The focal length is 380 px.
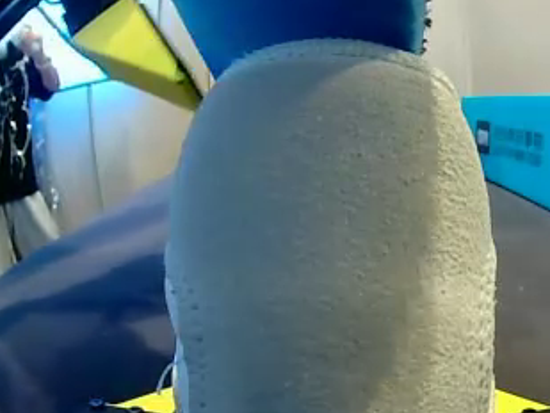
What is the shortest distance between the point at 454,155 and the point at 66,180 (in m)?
2.21

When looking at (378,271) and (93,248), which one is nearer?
(378,271)

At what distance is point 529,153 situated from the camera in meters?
0.40

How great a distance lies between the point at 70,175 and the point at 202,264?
215.9 cm

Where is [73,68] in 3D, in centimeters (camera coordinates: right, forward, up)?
(-109.8, 171.4, 75.5)

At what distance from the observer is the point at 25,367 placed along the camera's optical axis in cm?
17.8

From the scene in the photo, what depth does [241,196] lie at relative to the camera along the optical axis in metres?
0.07

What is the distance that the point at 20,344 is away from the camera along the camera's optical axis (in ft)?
0.67

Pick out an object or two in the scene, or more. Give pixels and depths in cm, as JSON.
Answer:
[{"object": "grey shoe", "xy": [328, 259], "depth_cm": 6.0}]

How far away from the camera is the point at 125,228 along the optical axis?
456 millimetres

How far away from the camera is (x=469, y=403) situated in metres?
0.06

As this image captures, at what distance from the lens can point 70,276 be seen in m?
0.31

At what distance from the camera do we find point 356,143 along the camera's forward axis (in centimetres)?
6.2

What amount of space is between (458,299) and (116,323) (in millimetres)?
224

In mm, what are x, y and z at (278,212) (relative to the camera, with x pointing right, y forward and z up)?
(1, 62, -1)

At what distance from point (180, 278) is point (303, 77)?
43mm

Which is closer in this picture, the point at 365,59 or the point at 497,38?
the point at 365,59
